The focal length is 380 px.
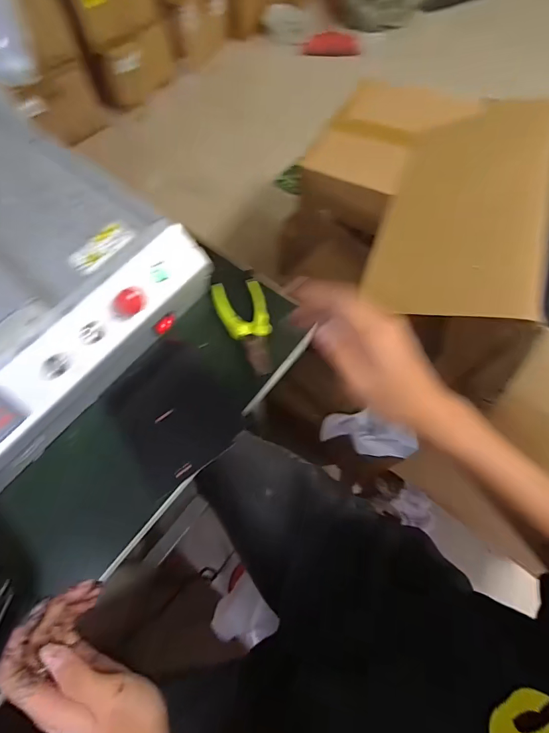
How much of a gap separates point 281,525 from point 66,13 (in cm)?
190.1

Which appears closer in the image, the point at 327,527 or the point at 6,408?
the point at 6,408

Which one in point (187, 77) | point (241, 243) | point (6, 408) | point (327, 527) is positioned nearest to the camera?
point (6, 408)

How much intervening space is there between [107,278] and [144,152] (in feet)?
6.12

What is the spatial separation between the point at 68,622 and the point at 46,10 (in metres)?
1.87

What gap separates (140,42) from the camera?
61.98 inches

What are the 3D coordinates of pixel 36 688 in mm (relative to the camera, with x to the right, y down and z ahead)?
(-160, 212, 273)

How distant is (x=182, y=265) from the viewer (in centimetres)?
44.3

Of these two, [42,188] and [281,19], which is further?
[281,19]

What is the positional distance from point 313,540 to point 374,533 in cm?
7.9

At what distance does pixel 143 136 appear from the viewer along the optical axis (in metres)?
1.82

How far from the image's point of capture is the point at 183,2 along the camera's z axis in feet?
5.30

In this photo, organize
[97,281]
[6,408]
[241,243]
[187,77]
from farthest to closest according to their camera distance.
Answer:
[187,77] → [241,243] → [97,281] → [6,408]

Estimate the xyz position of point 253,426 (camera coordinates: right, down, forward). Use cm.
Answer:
(-5.1, 12.7, 88.0)

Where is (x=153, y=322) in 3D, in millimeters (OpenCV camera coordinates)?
(-152, -58, 467)

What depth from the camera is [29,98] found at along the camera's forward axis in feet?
4.34

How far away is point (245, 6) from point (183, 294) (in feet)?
7.66

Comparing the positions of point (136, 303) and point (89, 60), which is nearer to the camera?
point (136, 303)

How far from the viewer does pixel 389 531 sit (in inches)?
21.02

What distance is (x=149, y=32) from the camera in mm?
1548

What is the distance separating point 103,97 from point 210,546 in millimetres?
1870

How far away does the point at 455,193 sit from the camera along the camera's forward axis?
478 millimetres

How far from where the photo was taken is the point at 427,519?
107.4 cm
